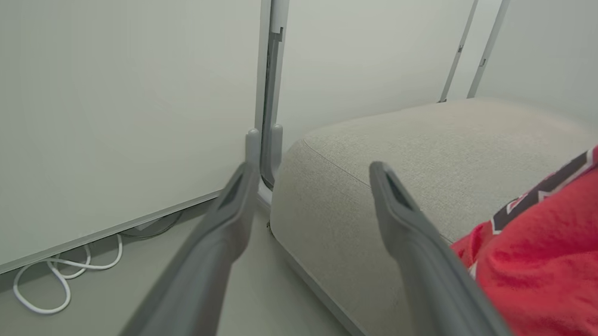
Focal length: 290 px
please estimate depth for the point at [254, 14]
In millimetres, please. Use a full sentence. From where the picture was taken, the point at [254, 14] is about 633 millimetres away.
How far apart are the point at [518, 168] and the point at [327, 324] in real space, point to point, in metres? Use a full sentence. The actual distance between the point at [518, 168] and the point at [327, 324] is close to 0.457 metres.
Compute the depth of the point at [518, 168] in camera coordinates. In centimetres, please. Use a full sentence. The point at [518, 168] appears at a camera distance of 44.9 centimetres.
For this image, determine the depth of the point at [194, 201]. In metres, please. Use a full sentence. From the lens, the point at [194, 201] is about 0.771 metres away.
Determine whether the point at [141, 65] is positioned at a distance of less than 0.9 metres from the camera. Yep.
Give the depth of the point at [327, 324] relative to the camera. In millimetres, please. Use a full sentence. The estimated depth of the point at [327, 324] from the camera is 594 millimetres.
